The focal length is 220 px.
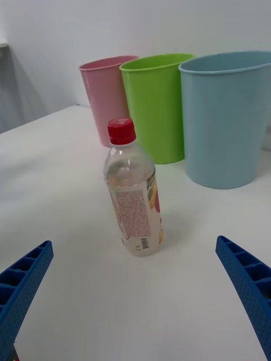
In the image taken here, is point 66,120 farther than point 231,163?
Yes

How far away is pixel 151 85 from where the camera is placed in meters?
0.44

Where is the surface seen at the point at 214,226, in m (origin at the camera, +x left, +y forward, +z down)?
(-0.135, 0.369, 0.074)

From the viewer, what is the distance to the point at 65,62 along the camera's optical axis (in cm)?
101.7

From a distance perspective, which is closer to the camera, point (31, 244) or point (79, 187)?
point (31, 244)

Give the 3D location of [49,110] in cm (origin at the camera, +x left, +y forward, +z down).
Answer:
(54.1, 142.6, -46.2)

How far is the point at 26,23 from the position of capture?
1092 mm

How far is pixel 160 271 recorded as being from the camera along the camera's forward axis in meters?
0.32

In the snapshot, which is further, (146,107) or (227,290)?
(146,107)

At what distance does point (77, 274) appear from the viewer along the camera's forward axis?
336mm

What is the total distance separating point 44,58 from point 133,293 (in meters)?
1.24

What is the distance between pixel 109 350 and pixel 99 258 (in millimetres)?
128

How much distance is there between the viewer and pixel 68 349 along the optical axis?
10.10 inches

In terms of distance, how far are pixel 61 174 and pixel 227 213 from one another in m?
0.41

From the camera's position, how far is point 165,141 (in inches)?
20.15

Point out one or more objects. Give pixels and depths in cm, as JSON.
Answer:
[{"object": "bottle", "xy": [134, 188], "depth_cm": 26.9}]

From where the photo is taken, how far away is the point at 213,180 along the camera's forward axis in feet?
1.42

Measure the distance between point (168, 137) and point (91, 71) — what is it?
24.8 cm
